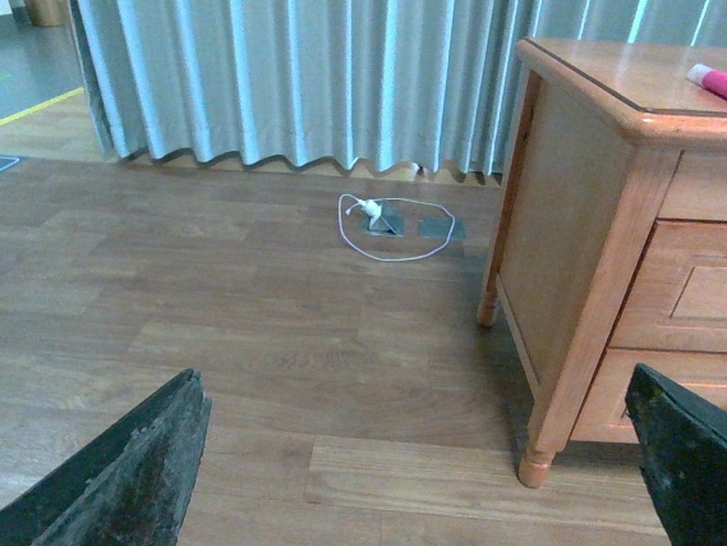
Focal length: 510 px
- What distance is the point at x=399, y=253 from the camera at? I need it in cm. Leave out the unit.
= 128.7
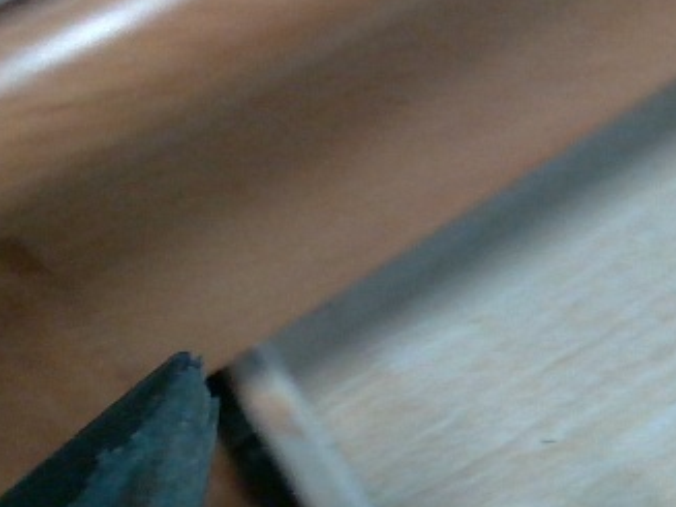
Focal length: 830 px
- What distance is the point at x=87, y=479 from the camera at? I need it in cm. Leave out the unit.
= 7.9
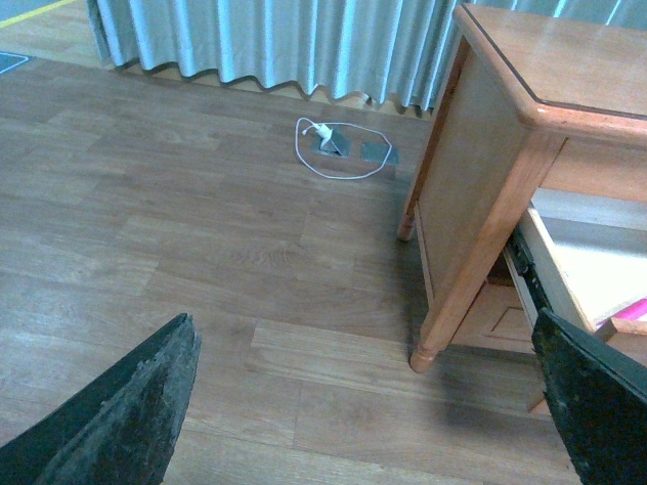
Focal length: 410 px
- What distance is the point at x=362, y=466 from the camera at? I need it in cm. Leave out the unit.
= 62.4
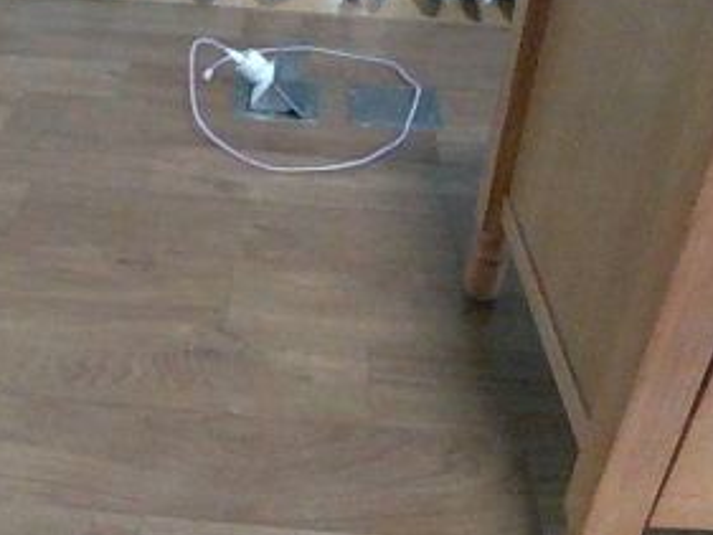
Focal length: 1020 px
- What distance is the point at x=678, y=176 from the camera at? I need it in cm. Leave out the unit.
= 54.3
